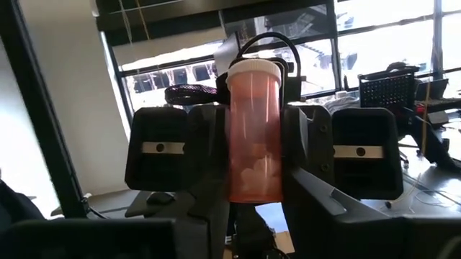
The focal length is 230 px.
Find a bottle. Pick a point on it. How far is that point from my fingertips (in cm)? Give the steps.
Where the fingertips would meet: at (258, 169), depth ≈ 10.9 cm
Bottle: at (253, 129), depth ≈ 10.0 cm
Ahead = object depth - fingertip depth = 10.0 - 10.9 = -0.9 cm
Right of the fingertips ≈ -0.3 cm
Down from the fingertips ≈ -1.8 cm
Total distance = sqrt(ahead^2 + right^2 + down^2) = sqrt((-0.9)^2 + (-0.3)^2 + (-1.8)^2) = 2.0 cm
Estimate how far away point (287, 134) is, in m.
0.107
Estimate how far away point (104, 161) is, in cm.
339.2
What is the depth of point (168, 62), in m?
3.486
